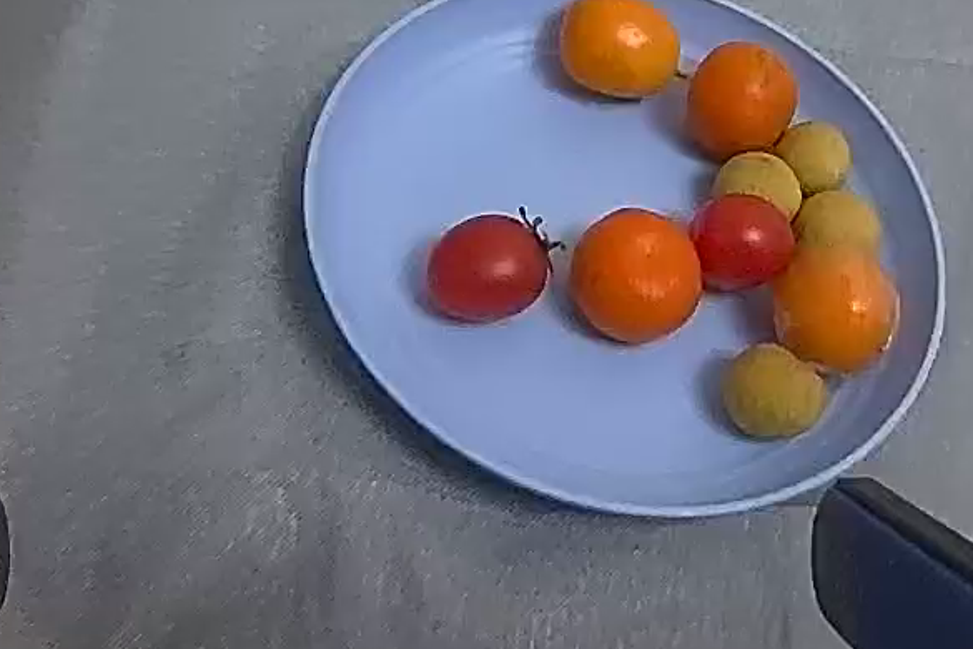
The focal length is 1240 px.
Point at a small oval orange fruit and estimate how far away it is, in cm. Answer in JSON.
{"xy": [735, 94], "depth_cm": 38.3}
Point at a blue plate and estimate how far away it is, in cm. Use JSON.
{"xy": [458, 117], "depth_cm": 39.2}
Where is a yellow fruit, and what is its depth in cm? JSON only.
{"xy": [772, 395], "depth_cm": 33.0}
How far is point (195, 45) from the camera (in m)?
0.414
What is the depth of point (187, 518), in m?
0.311
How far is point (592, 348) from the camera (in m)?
0.351
